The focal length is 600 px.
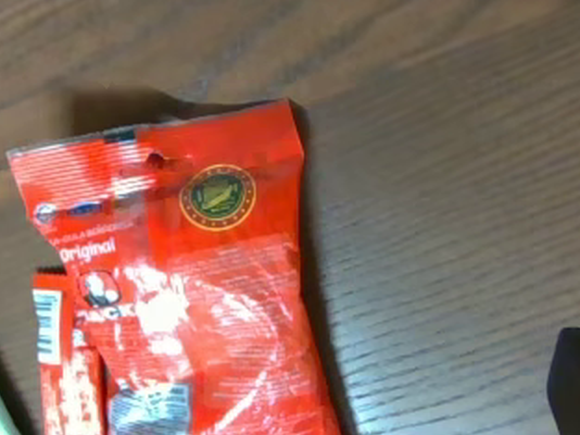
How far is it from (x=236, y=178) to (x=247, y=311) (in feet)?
0.17

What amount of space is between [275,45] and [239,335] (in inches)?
4.57

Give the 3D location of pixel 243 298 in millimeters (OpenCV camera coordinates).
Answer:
(-18, 30, 225)

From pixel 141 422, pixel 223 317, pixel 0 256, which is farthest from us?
pixel 0 256

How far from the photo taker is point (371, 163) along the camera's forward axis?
0.24 meters

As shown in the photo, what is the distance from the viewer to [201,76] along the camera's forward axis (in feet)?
0.81

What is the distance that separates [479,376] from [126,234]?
0.15m

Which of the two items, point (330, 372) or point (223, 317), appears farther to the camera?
point (330, 372)

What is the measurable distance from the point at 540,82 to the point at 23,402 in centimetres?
26.9

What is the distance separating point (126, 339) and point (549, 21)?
0.661 feet

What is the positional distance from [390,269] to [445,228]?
27 mm

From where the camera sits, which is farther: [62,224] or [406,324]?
[406,324]

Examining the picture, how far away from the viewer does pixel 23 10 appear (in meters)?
0.25

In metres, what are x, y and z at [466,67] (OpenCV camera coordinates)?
(0.067, -0.058, 0.234)

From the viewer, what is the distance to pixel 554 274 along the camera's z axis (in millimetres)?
242

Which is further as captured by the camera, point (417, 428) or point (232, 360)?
point (417, 428)

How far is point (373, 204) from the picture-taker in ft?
0.81

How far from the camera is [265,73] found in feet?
0.80

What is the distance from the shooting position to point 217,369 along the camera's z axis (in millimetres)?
234

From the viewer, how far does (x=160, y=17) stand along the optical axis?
24.6cm

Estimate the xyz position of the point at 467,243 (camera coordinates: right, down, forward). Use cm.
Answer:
(6.9, 1.0, 24.4)

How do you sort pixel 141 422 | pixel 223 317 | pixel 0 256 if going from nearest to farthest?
pixel 223 317
pixel 141 422
pixel 0 256

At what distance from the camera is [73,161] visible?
23.0cm
